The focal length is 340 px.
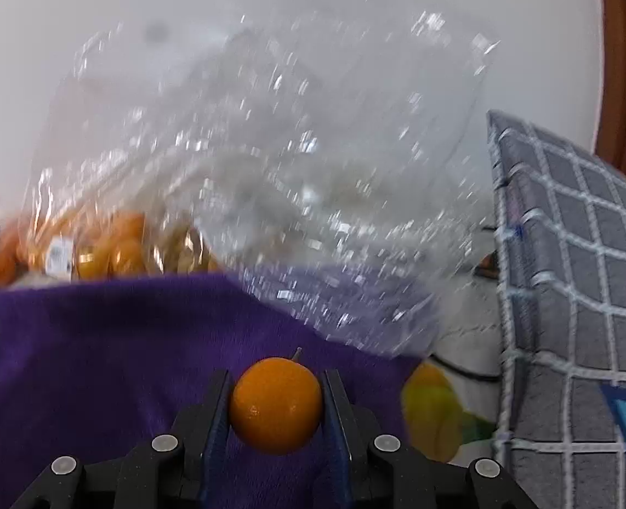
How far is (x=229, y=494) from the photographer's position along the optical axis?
0.119 m

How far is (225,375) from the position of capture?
4.09 inches

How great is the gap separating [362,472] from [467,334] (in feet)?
0.491

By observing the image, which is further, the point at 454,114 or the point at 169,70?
the point at 169,70

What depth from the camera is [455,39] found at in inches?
4.72

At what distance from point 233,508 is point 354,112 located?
21.2cm

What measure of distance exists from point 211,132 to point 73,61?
21.4cm

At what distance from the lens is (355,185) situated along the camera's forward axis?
193 mm

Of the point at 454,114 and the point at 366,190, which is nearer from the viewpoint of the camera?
the point at 454,114

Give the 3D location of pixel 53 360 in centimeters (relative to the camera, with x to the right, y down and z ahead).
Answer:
(-18.6, 7.2, 18.1)

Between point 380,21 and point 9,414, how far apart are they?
449 mm

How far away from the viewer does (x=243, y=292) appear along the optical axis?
18.6 centimetres

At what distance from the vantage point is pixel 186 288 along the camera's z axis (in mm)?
192

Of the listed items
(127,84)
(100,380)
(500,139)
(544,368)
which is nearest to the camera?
(544,368)

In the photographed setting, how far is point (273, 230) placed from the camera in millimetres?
203

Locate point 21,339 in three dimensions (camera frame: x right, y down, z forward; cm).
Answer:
(-23.6, 6.3, 19.1)

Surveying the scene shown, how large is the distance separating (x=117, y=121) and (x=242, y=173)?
0.155 meters

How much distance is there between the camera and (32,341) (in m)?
0.192

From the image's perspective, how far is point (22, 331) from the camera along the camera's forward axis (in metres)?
0.193

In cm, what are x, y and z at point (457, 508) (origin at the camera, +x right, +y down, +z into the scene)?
(3.7, 5.9, 5.9)

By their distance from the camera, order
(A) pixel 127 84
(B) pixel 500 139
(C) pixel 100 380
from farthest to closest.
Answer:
(A) pixel 127 84 > (B) pixel 500 139 > (C) pixel 100 380

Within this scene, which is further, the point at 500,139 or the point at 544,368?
the point at 500,139

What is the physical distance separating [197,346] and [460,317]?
6.56 inches
